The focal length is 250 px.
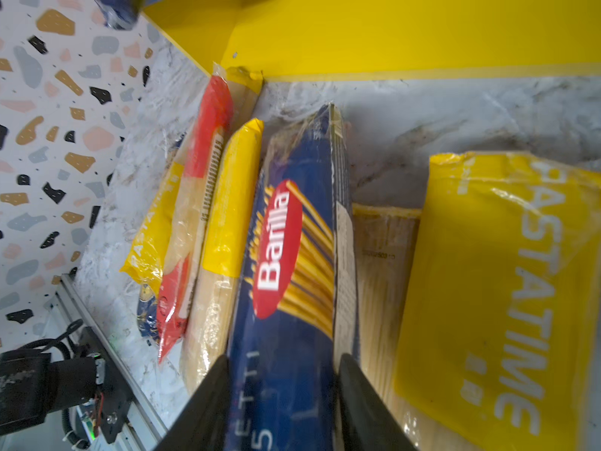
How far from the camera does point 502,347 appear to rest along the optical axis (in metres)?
0.133

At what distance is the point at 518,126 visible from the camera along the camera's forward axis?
0.657 feet

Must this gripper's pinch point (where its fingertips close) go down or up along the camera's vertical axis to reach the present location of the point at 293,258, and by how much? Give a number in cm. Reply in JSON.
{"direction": "up", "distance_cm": 3.6}

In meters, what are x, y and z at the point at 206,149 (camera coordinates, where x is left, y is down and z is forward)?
(0.102, -0.077, 0.266)

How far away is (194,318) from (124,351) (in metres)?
0.230

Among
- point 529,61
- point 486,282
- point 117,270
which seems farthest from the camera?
point 117,270

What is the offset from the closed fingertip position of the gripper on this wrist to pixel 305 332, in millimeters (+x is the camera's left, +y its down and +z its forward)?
(-9, -12, 3)

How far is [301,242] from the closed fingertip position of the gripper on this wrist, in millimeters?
48

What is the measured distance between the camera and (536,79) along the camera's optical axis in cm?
20.1

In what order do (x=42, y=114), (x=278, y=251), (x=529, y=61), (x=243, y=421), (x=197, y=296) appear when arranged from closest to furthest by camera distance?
1. (x=243, y=421)
2. (x=278, y=251)
3. (x=529, y=61)
4. (x=197, y=296)
5. (x=42, y=114)

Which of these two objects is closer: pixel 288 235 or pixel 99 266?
pixel 288 235

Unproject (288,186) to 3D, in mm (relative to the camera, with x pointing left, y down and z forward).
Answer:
(7, -19, 132)

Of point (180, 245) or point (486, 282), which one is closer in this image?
point (486, 282)

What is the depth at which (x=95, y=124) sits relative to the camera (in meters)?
0.555

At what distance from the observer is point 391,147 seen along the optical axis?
0.244 meters

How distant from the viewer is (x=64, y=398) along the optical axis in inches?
13.31

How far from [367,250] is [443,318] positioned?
68 millimetres

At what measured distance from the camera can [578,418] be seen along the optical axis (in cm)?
11.9

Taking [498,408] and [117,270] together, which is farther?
[117,270]

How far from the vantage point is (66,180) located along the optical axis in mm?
537

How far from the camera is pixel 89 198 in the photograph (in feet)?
1.896

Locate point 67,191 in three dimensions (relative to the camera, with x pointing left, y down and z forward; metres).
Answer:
(0.535, -0.073, 0.543)

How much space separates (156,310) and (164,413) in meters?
0.131

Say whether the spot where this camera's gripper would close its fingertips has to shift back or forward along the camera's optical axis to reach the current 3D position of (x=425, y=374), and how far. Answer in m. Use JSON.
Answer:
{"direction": "forward", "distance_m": 0.057}

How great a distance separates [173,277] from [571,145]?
34.9 centimetres

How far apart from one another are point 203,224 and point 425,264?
0.212 metres

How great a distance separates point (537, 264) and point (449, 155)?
7.6 centimetres
